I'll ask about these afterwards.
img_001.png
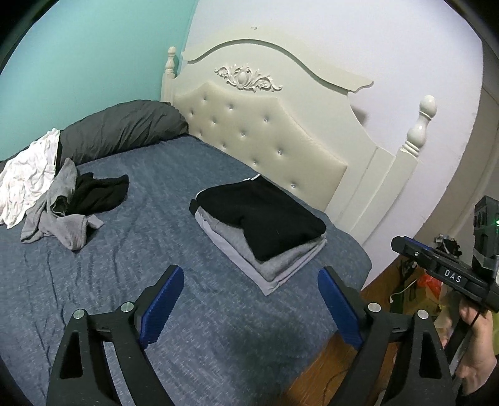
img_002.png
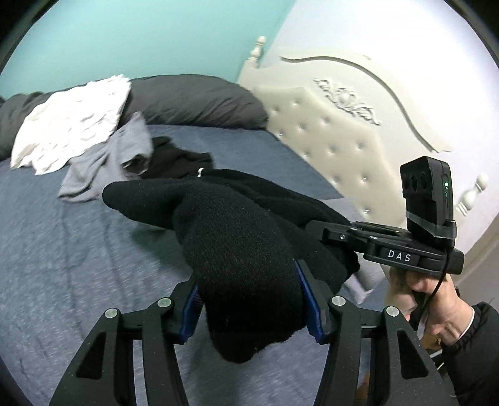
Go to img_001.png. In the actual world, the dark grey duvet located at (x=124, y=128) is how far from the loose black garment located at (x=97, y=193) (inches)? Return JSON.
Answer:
{"answer_in": 16.9}
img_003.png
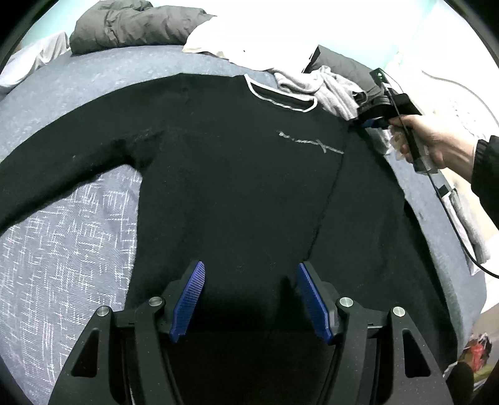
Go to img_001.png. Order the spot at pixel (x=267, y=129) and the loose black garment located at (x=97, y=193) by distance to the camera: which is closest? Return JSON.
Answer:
{"answer": "loose black garment located at (x=97, y=193)"}
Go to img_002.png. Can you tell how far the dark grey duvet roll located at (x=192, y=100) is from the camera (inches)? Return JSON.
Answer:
{"answer_in": 27.9}
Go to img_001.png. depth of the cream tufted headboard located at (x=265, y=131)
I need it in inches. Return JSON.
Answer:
{"answer_in": 28.0}
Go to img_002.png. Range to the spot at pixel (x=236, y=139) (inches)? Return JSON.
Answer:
{"answer_in": 33.8}
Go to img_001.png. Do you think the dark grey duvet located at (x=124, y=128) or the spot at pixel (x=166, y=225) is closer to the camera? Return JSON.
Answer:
{"answer": "spot at pixel (x=166, y=225)"}
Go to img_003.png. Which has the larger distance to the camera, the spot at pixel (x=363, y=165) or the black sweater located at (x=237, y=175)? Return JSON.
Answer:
{"answer": "spot at pixel (x=363, y=165)"}
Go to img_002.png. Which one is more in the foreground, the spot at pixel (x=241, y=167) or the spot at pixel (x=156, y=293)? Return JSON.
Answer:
{"answer": "spot at pixel (x=156, y=293)"}
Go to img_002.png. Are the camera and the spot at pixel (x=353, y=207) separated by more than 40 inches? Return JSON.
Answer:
{"answer": false}
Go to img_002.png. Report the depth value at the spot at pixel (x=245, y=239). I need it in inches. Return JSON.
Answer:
{"answer_in": 3.8}
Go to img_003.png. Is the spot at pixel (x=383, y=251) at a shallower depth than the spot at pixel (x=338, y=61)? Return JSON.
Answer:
{"answer": true}
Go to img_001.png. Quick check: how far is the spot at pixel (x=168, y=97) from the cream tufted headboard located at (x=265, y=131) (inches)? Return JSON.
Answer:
{"answer_in": 32.6}
